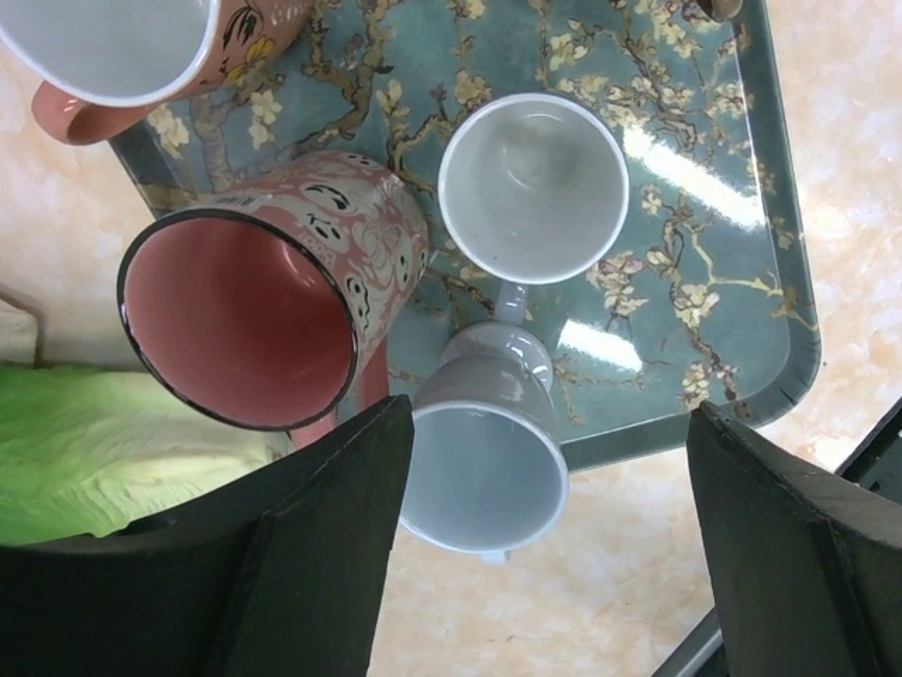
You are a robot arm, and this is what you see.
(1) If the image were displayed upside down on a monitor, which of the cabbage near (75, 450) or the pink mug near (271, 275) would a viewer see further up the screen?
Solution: the cabbage
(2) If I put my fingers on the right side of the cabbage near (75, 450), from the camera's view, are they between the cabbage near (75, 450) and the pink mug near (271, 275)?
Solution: yes
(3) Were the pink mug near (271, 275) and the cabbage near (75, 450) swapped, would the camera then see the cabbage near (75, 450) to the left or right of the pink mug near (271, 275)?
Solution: right
